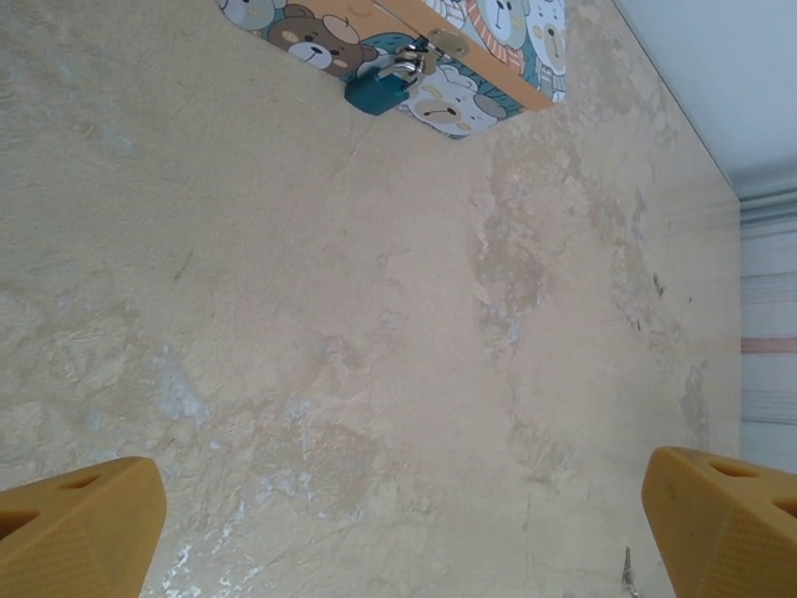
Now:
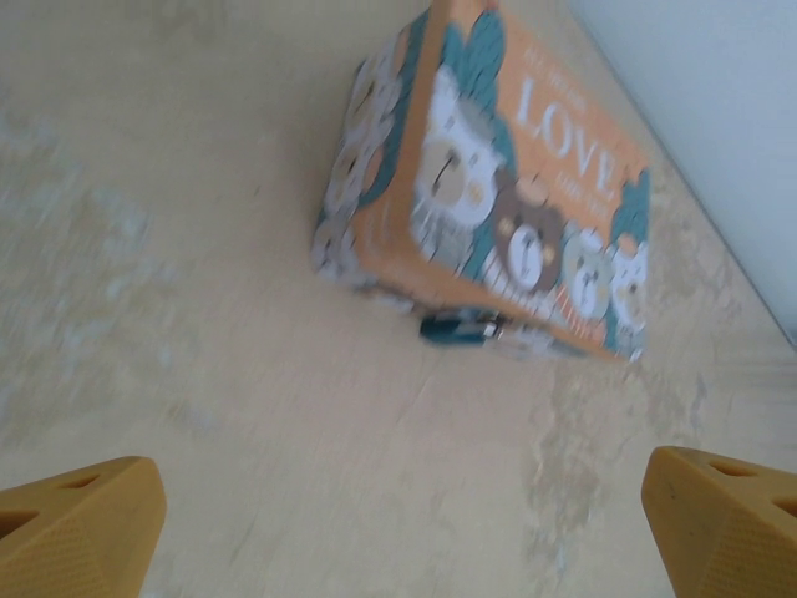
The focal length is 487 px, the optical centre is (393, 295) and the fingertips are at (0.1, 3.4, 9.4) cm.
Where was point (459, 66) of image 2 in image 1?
out of view
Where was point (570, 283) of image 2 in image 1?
[482, 2]
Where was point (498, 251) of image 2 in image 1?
out of view
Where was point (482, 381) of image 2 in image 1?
[416, 155]
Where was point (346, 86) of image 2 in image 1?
out of view
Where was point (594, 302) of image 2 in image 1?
[510, 30]
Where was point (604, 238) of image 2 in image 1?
out of view
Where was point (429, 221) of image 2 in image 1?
out of view
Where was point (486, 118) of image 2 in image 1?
out of view
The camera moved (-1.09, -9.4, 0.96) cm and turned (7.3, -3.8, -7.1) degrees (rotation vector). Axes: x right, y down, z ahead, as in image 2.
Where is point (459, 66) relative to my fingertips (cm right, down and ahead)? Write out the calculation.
Same point in image 1: out of view, so can't triangulate
Depth ≈ 19.0 cm
Right of the camera = (x − centre x) × depth ÷ focal length = (459 − 393) × 19.0 ÷ 487 = 2.6 cm
Down from the camera = (y − centre y) × depth ÷ focal length = (66 − 295) × 19.0 ÷ 487 = -8.9 cm
From the fingertips = (right, down, depth) − fingertips = (2.6, -8.9, 19.0) − (0.1, 3.4, 9.4) = (2.5, -12.3, 9.6) cm
Between the fingers? no
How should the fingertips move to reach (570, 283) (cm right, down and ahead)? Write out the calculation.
Same point in image 1: (482, 2)
Lens distortion: small
With the camera's turn undone = (482, 2) rotated by (-7.3, 3.8, 7.1) degrees = (539, 91)
Shift in y = 91 − 283 = -192 px
Pixels from centre = 91 − 295 = -204 px
Depth = (focal length × move down − pixels from centre × move ahead) ÷ shift = (487 × (-9.4) − (-204) × 0.96) ÷ (-192) = (-4577.8 − (-195.84)) ÷ (-192) = -4381.96 ÷ (-192) = 22.8 cm
Right of the camera = (x − centre x) × depth ÷ focal length = (570 − 393) × 22.8 ÷ 487 = 8.3 cm
Down from the camera = (y − centre y) × depth ÷ focal length = (283 − 295) × 22.8 ÷ 487 = -0.6 cm
From the fingertips = (right, down, depth) − fingertips = (8.3, -0.6, 22.8) − (0.1, 3.4, 9.4) = (8.2, -4.0, 13.4) cm
Between the fingers? no
